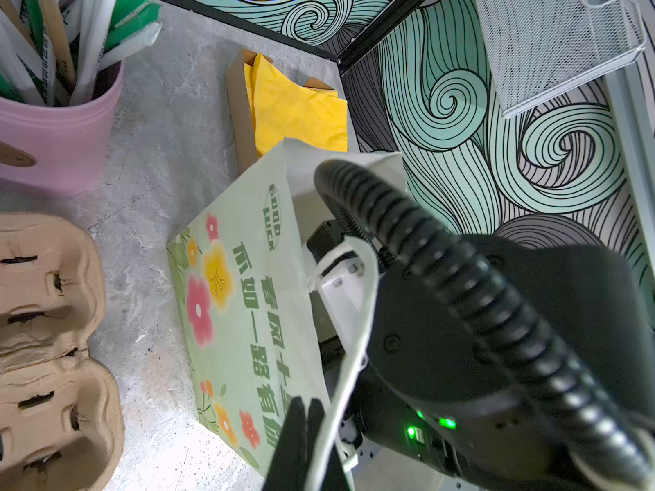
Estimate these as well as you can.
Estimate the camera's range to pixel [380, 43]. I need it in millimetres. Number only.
671
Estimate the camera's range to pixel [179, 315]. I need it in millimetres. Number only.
319
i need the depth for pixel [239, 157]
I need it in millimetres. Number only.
417
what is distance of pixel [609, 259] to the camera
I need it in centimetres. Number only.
7.5
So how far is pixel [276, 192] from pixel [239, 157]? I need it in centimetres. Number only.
31.9
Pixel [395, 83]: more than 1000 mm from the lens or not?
nope
